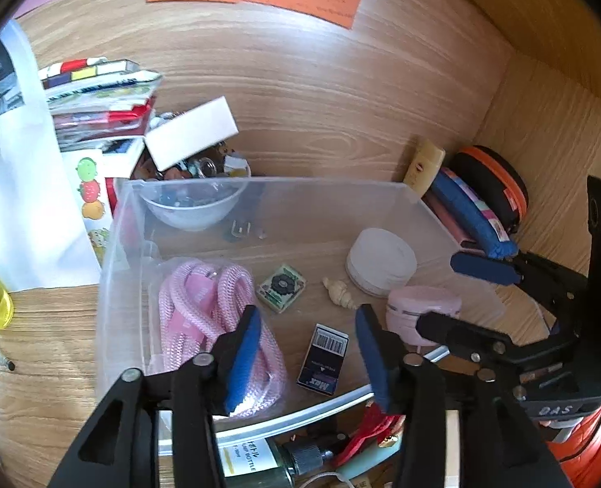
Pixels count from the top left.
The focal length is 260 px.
Taking depth into account, what's the distance between the white round container at (382,265) and the green square trinket at (282,286)? No need to be exact.
9 cm
Out of the white box at (191,131) and the white round container at (382,265), which one is the farther away?
the white round container
Say which is more distant from the camera: point (350,454) or point (363,45).
point (363,45)
Can you tell me which is farther away, the green square trinket at (282,286) or point (200,367)?
the green square trinket at (282,286)
Figure out whether the shell at (340,292) or point (158,327) is nearer the camera.
point (158,327)
Need depth of point (323,222) from the camera. No need to be exact.
24 cm
Which is further off, point (444,168) or point (359,124)?
point (444,168)
how far is point (158,327) from the white box at (191,131) in real life
No need to be exact.
14 cm
